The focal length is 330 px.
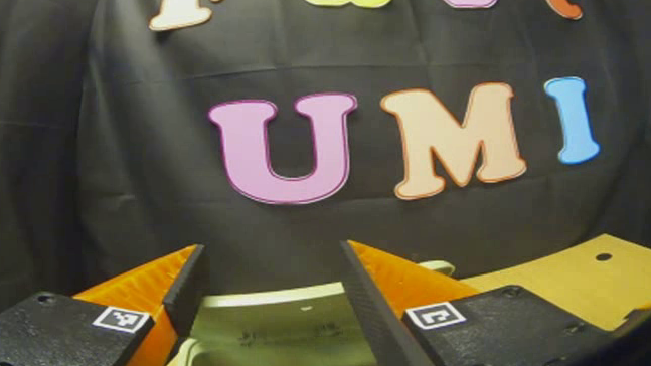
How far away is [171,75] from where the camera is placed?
64.5 cm

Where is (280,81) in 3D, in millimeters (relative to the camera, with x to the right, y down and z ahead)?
(-97, -251, 653)

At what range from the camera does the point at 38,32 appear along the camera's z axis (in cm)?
40.5

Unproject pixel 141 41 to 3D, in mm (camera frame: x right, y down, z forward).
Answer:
(-462, -393, 620)

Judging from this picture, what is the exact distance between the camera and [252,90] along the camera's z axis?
65.6 cm

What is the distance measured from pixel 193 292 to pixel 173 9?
0.821 meters

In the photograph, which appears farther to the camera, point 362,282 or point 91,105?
point 91,105

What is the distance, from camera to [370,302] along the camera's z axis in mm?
106

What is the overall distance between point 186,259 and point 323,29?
67.7 cm

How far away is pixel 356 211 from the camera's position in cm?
69.5

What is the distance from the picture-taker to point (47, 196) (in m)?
0.527

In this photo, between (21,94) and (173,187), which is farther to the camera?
(173,187)

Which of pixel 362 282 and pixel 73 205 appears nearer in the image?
pixel 362 282

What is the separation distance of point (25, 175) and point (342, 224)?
71.6 cm

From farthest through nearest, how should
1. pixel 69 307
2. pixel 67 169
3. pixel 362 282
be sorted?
pixel 67 169 > pixel 362 282 > pixel 69 307

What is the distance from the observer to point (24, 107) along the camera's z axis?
0.421m

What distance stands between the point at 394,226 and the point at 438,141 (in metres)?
0.234

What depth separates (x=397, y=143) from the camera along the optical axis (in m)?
0.670

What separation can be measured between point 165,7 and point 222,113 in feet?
1.261

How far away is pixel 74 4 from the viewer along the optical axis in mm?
492

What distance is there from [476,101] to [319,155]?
39.4 centimetres

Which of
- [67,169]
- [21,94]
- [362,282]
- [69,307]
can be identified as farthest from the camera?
[67,169]

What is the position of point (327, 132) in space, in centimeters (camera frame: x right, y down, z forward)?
(0.5, -12.1, 66.1)
